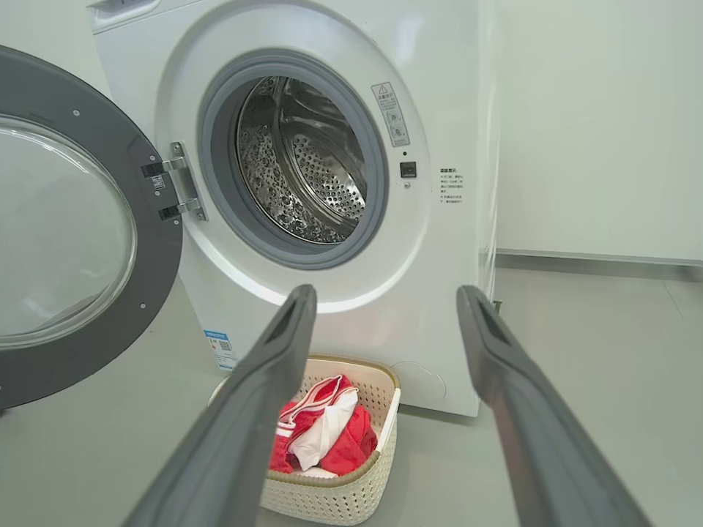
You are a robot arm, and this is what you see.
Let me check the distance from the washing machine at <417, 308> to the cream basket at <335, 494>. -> ~11.2 inches
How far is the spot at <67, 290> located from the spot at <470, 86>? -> ~22.8 inches
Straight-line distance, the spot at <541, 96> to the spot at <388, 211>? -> ~26.0 inches
